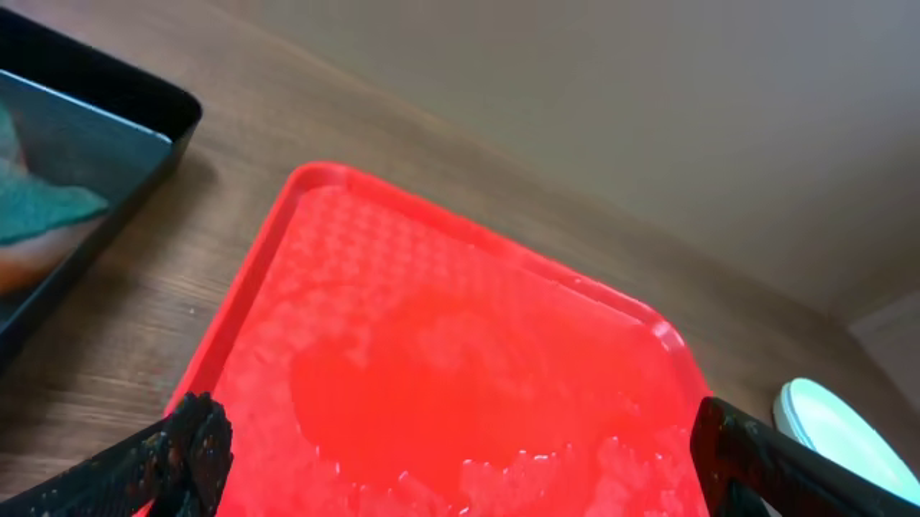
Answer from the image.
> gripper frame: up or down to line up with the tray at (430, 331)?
down
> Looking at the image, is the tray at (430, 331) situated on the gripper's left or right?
left
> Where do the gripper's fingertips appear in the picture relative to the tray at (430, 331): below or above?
below
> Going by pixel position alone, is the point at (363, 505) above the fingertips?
no
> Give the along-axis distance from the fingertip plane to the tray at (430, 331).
197 mm
